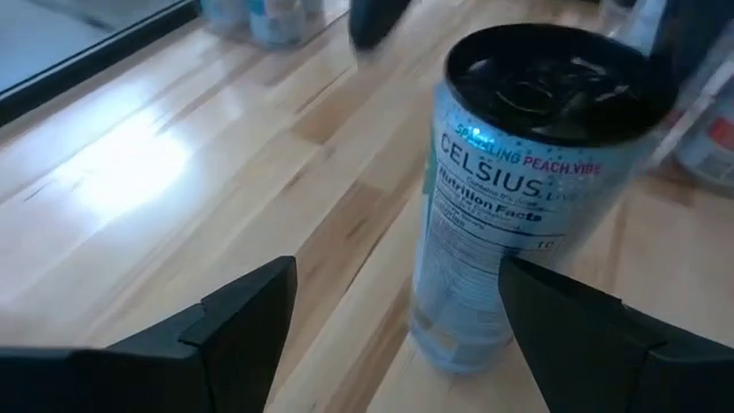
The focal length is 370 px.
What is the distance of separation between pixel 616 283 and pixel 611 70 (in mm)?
176

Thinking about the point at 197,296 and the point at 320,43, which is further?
the point at 320,43

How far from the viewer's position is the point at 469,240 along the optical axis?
115 mm

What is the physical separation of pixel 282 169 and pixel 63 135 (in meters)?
0.212

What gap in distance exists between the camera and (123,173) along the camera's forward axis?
299 mm

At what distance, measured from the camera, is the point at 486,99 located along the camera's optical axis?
0.304ft

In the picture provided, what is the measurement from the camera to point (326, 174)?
11.40 inches

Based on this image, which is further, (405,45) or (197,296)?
(405,45)

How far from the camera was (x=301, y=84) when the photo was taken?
0.367 meters

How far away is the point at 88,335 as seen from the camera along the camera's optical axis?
0.714 ft

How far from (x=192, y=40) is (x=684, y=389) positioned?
50.1cm

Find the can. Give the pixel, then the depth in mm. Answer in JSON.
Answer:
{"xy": [505, 195], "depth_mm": 97}

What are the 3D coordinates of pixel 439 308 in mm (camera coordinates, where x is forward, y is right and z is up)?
(152, 29, -40)

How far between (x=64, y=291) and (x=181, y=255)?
2.90 inches

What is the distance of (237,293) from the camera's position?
0.079 metres

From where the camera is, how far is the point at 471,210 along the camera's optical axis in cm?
10.6

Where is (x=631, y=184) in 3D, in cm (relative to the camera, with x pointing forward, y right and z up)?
(27.5, 19.5, 1.9)

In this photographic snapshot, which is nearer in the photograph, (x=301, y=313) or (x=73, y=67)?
(x=301, y=313)
